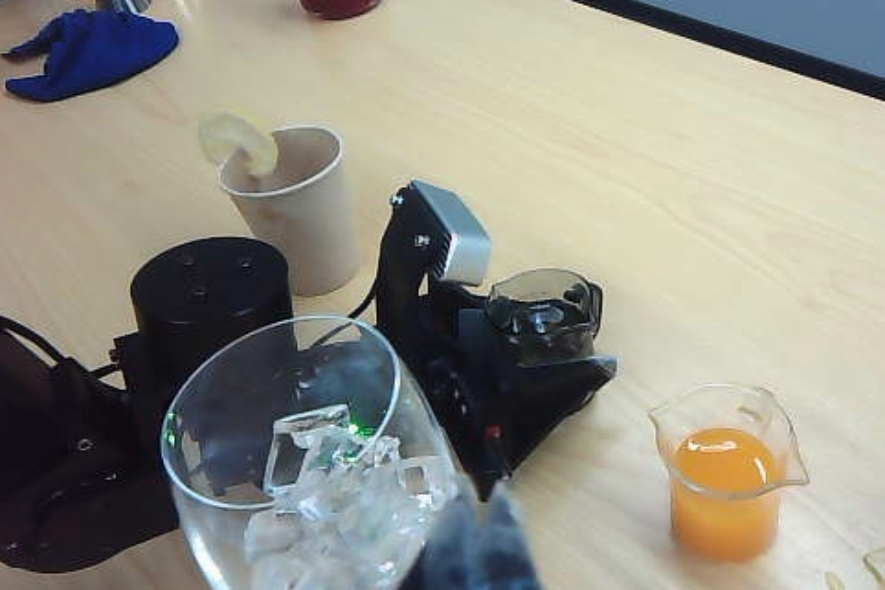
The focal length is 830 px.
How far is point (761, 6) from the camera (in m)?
2.174
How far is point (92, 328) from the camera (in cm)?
55.1
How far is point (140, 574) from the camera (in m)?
0.409
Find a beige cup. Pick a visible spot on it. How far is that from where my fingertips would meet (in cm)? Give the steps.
Where the fingertips would meet: pixel (483, 512), depth ≈ 9.6 cm
Beige cup: pixel (296, 208), depth ≈ 50.4 cm
Ahead = object depth - fingertip depth = 50.4 - 9.6 = 40.8 cm
Right of the fingertips ≈ -15.1 cm
Down from the fingertips ≈ -2.4 cm
Distance = √(ahead² + right² + down²) = √(40.8² + (-15.1)² + (-2.4)²) = 43.6 cm
